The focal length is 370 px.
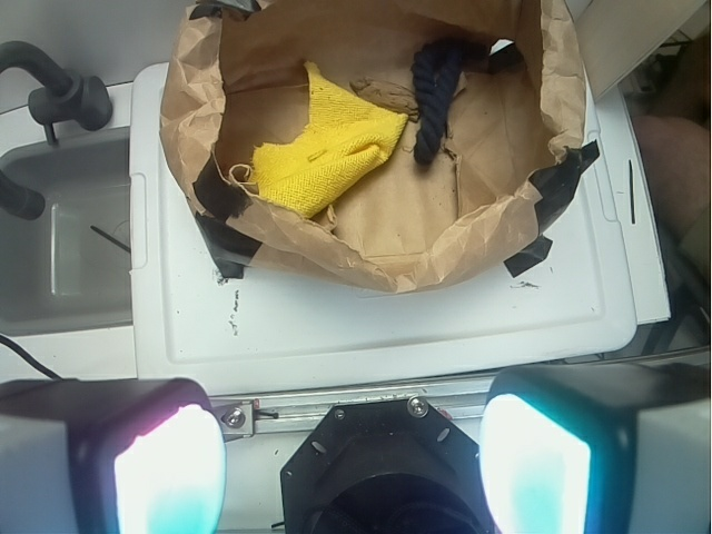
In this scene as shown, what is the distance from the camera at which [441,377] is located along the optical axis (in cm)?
28.3

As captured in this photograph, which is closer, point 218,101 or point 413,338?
point 218,101

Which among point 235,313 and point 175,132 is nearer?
point 175,132

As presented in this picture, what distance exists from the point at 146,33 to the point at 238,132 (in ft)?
0.403

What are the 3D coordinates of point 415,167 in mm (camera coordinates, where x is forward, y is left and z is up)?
(296, -63, 85)

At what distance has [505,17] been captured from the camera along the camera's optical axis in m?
0.230

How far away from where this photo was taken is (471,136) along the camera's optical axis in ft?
0.974

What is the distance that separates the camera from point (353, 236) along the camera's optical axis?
0.290 meters

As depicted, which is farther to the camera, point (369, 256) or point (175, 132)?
point (369, 256)

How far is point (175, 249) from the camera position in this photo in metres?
0.289

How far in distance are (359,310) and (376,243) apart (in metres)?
0.055

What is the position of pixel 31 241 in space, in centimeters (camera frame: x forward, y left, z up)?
(32.7, 29.0, 2.9)

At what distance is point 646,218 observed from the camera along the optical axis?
0.296 meters

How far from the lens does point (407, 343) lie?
28.4 centimetres

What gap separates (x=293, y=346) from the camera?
0.281 metres

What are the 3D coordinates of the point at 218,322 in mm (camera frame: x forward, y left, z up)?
(283, 93, -38)

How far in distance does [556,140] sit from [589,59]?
189mm

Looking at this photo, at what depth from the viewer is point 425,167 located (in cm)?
29.6

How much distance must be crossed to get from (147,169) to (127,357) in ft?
0.522

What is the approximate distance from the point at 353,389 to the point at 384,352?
3.7 cm

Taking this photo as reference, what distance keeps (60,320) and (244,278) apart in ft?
0.612
